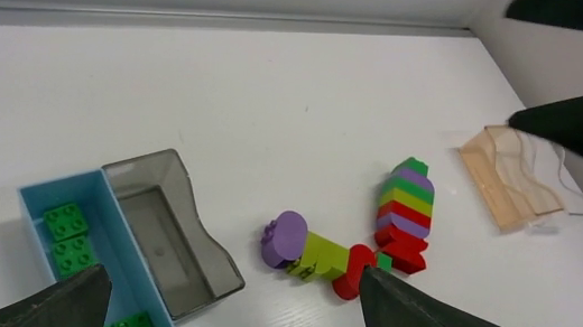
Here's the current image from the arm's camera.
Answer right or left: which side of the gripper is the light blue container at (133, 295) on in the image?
left
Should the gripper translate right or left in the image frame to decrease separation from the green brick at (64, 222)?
left
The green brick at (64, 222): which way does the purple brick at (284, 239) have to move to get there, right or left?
left
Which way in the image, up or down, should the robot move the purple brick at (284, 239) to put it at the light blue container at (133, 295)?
down
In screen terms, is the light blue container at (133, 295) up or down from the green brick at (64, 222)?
down
